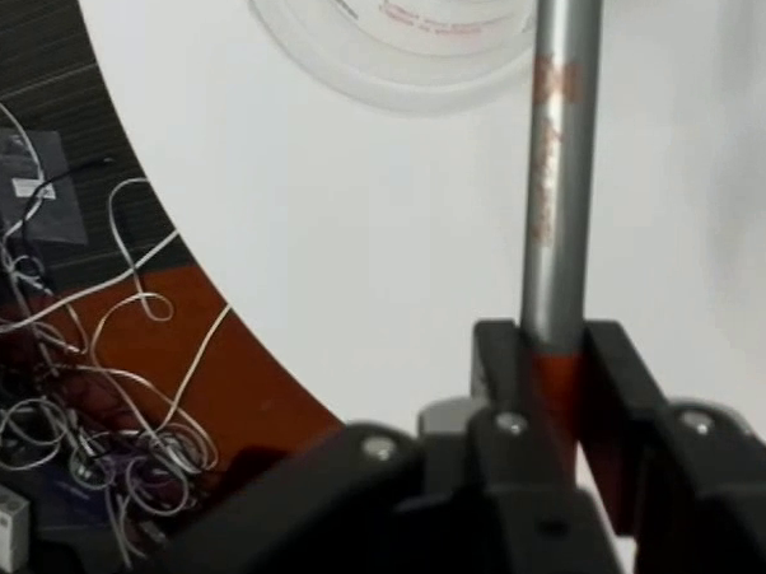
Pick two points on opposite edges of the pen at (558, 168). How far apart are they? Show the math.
Physical size ≈ 1.1 cm
Endpoints: (528, 167), (592, 171)
Apparent size = √((592 − 528)² + (171 − 167)²) = 64 px
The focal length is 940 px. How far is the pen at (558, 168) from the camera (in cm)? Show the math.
Distance from the camera = focal length × physical size / apparent size = 940 × 1.1 / 64 = 16.2 cm
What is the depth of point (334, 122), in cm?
38.5
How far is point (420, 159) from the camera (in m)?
0.380
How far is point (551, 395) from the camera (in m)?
0.162
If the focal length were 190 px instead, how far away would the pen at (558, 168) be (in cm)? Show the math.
Distance from the camera = focal length × physical size / apparent size = 190 × 1.1 / 64 = 3.3 cm
